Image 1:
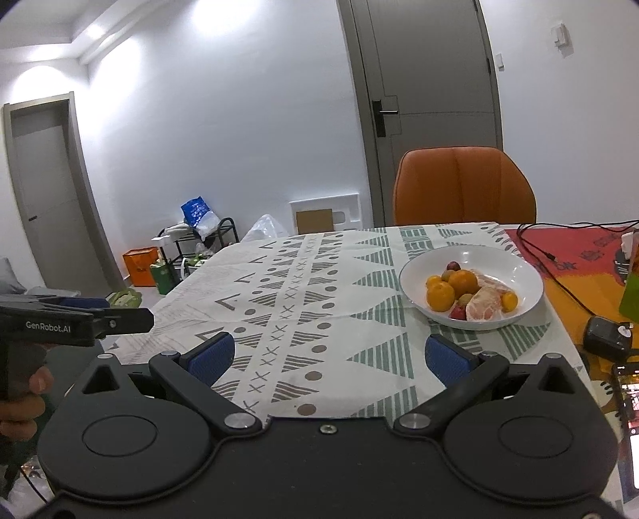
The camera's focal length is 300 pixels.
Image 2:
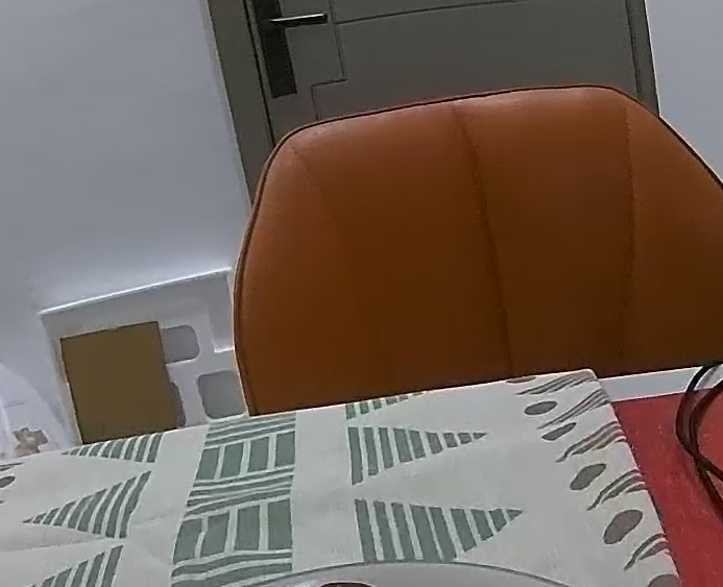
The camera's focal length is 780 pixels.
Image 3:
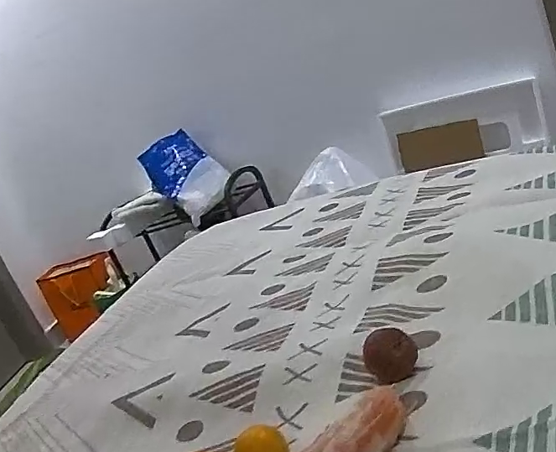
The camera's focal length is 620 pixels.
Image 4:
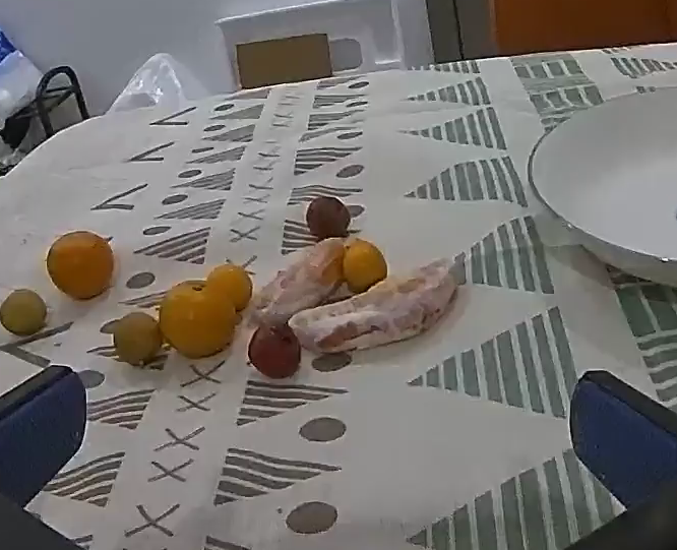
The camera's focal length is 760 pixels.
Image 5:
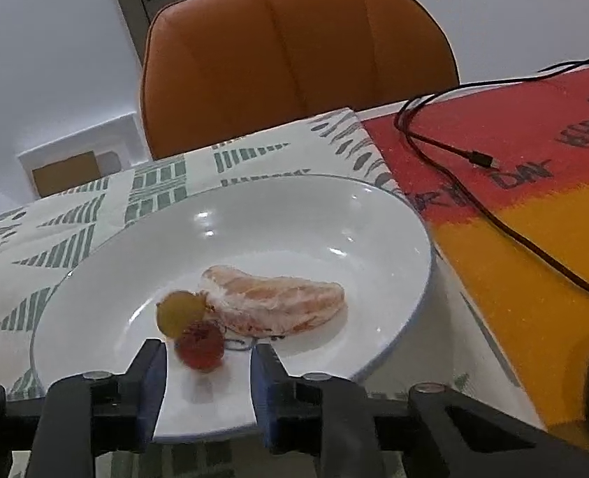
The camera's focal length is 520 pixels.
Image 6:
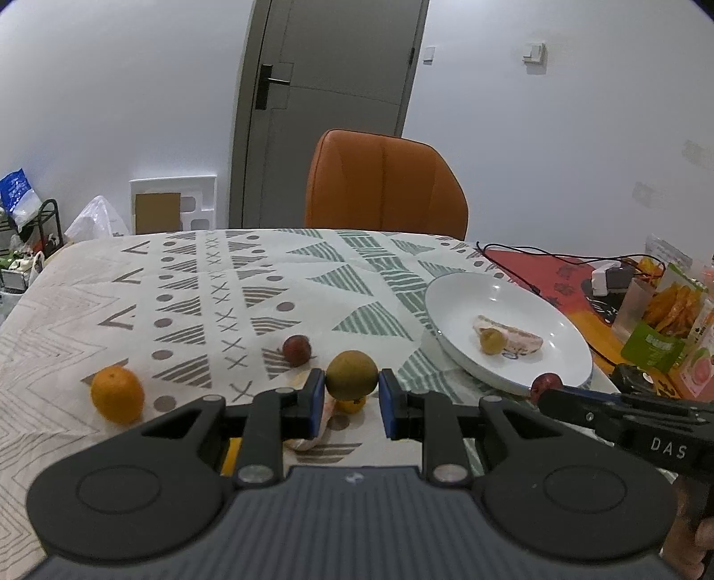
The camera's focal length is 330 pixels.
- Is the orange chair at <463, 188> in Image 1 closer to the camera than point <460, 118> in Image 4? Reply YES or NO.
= NO
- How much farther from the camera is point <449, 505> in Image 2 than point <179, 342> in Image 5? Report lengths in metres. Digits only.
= 0.10
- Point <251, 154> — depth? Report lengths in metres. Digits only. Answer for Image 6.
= 1.48
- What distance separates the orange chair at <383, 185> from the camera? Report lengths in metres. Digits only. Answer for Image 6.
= 0.83
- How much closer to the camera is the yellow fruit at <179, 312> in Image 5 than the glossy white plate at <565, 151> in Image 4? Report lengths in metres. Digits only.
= 0.17
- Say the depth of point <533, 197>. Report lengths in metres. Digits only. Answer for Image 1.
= 0.76
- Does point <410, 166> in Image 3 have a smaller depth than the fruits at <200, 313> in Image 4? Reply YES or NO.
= NO
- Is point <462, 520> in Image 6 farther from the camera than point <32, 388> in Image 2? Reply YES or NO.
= NO
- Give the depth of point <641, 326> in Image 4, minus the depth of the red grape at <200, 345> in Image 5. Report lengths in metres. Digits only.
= 0.10
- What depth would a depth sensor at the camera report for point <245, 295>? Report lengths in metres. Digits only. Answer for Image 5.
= 0.26
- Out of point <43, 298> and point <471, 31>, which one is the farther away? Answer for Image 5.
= point <471, 31>
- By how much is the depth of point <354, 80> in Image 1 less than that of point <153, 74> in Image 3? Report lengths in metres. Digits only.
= 0.57
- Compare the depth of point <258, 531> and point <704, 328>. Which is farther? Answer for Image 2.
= point <704, 328>
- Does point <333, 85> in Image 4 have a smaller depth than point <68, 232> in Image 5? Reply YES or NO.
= NO
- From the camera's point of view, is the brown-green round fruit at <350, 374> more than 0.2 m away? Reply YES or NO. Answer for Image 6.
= NO
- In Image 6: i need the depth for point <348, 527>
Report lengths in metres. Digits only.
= 0.05
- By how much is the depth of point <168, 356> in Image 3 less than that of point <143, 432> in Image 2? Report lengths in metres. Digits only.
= 1.30
